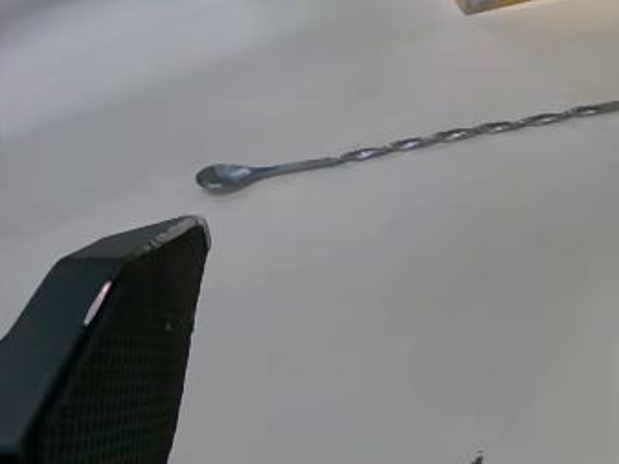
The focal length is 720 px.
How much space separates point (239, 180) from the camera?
1.115 ft

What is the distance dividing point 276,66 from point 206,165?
3.07 inches

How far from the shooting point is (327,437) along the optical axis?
254mm

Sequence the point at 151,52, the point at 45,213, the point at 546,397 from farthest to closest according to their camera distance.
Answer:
the point at 151,52, the point at 45,213, the point at 546,397

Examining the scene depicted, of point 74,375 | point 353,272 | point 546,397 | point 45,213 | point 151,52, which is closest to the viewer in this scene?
point 74,375

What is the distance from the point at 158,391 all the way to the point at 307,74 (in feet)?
1.043

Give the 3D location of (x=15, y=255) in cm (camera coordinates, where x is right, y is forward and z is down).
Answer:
(-13.2, 34.0, 1.0)

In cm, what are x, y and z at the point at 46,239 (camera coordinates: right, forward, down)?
(-11.9, 34.3, 0.3)

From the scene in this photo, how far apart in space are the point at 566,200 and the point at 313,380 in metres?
0.129

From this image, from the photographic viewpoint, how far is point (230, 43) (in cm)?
41.8

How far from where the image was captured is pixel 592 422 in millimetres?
238

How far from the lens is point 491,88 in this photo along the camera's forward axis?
13.81 inches

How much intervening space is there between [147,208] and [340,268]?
101 millimetres

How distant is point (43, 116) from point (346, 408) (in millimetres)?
249

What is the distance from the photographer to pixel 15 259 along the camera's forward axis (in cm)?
33.8

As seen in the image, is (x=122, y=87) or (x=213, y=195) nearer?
(x=213, y=195)

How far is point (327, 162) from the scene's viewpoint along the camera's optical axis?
338 mm

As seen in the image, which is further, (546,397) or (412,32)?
(412,32)

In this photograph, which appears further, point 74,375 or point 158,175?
point 158,175

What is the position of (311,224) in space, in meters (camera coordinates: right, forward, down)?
(0.001, 0.316, -0.003)

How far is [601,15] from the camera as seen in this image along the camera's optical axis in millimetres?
373

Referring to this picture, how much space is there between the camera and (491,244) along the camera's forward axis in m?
0.290
